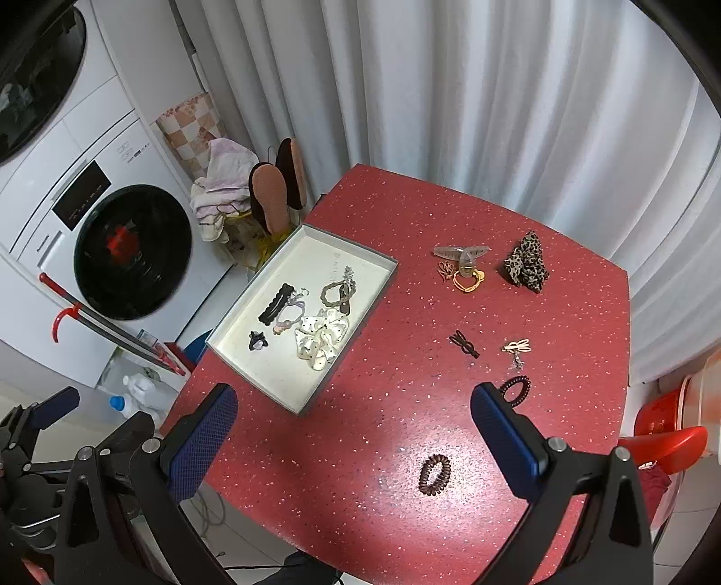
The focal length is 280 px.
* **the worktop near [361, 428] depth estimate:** 14 inches
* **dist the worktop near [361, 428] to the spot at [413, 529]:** 7 inches
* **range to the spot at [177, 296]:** 38 inches
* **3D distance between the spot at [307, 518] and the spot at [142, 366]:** 43 inches
